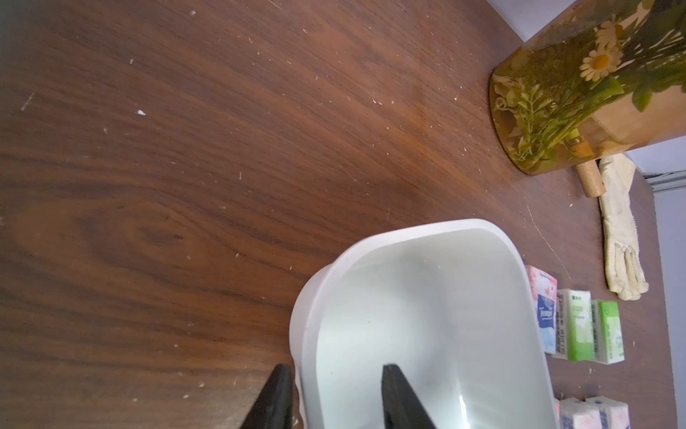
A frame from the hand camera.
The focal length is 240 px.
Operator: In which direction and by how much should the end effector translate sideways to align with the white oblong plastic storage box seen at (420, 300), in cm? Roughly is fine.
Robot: Looks like 6 cm right.
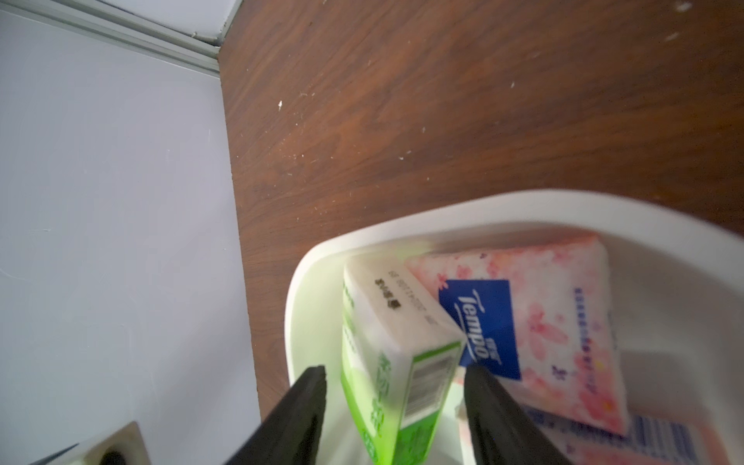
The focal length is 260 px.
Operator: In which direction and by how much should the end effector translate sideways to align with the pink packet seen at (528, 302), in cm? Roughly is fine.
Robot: Looks like 4 cm right.
